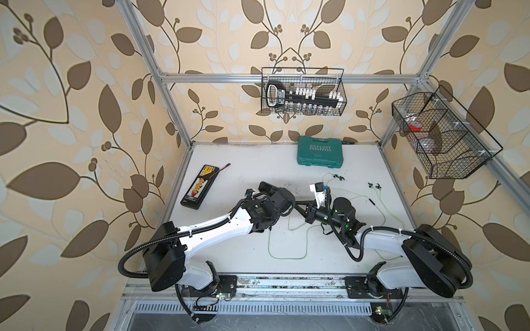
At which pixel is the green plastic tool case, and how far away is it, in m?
(329, 153), 1.127 m
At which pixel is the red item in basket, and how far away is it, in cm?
(416, 126), 82.2 cm
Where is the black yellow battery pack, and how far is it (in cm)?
(195, 196), 95.9 cm
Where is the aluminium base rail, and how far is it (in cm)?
(356, 293), 73.7 cm
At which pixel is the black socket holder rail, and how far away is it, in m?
(297, 99), 0.852 m
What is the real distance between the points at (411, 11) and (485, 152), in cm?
56.9
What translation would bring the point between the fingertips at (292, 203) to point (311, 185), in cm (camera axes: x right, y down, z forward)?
6.6, -7.6, -5.7
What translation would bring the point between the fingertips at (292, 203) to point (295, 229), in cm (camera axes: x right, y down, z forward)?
2.2, 13.5, 9.2
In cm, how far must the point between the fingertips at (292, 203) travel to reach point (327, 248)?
25.1
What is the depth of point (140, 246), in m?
0.396
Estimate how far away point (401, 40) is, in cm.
83.0
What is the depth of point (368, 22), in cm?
78.2
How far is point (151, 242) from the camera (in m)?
0.403
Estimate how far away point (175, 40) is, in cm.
83.7
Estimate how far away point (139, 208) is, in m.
0.847
